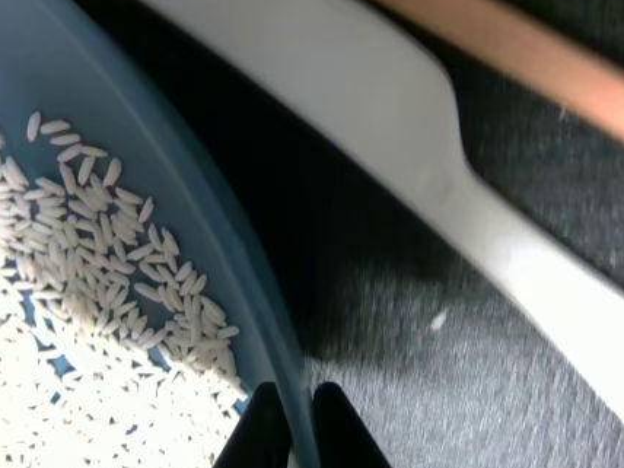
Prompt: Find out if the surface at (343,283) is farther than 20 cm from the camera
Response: No.

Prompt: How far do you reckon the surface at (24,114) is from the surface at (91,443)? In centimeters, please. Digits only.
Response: 7.8

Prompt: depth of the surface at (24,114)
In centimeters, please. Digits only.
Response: 9.8

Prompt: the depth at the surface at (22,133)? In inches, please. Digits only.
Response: 3.9

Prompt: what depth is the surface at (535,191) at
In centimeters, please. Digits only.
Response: 8.9

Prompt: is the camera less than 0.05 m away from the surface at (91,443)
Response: No.

